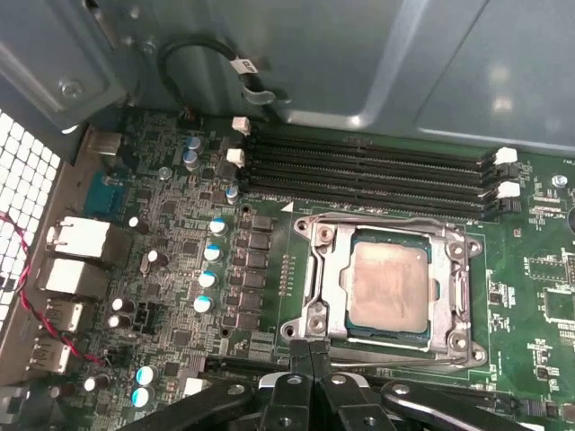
**How far does the camera sit from the cpu cover near column 458, row 278? Answer in centimetres.**
18.3 centimetres.

**How far does the spot at pixel column 458, row 365 lie from the point of view of this shot? Answer in centimetres.**
17.3 centimetres.

**Guess how far the green circuit board near column 181, row 259 is from the lens. Answer in centimetres.**
19.0 centimetres.

**Q: distance between the green circuit board near column 181, row 259 and the cpu cover near column 458, row 278? Answer in centimetres.**
14.5 centimetres.

**What's the camera depth reading for the spot at pixel column 276, row 277? Answer in centimetres.**
18.7 centimetres.

**i need the depth for the spot at pixel column 341, row 57
Answer in centimetres.**
16.7 centimetres.

